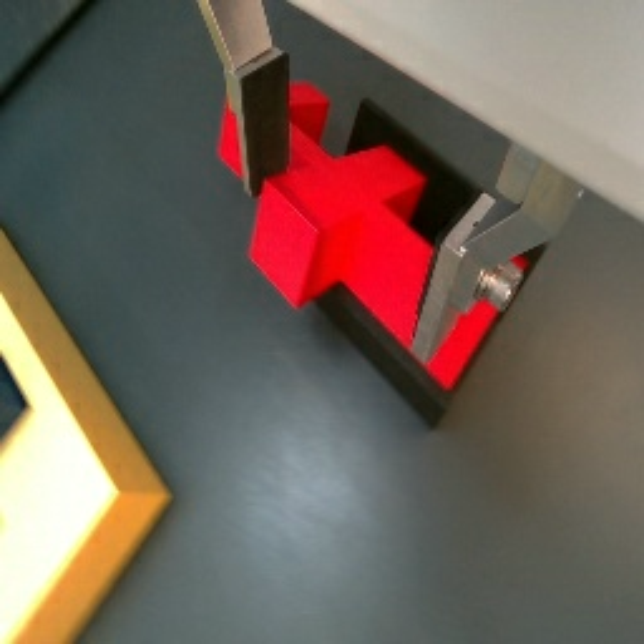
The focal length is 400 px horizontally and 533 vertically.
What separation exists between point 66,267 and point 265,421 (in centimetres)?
17.6

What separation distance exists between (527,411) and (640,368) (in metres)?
0.061

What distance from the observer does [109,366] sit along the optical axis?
25.8 centimetres

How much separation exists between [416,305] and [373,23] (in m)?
0.109

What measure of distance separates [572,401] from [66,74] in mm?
420

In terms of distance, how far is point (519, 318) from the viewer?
22.4 cm

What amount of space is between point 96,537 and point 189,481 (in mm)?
55

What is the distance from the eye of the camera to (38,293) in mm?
273

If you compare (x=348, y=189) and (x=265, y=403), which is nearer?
(x=348, y=189)

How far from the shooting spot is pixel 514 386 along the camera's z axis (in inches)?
8.49

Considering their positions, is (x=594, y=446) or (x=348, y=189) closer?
(x=348, y=189)

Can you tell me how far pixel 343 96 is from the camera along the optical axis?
28.3 centimetres

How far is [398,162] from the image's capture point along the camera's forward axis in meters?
0.224

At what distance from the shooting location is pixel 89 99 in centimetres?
32.4

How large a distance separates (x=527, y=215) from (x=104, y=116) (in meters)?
0.330

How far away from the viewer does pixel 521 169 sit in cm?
9.4

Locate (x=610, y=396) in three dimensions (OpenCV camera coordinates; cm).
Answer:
(15.7, 2.8, 20.6)

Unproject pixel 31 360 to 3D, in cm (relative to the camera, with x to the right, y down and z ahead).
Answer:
(-14.9, 1.4, 20.5)

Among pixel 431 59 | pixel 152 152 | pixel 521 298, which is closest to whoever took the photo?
pixel 431 59

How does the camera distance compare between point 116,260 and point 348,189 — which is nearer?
point 348,189

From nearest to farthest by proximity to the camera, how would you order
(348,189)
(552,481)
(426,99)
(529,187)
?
(529,187) → (348,189) → (552,481) → (426,99)

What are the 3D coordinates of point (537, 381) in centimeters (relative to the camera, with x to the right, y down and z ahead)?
(12.2, 2.3, 21.4)

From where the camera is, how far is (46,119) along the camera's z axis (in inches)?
12.82
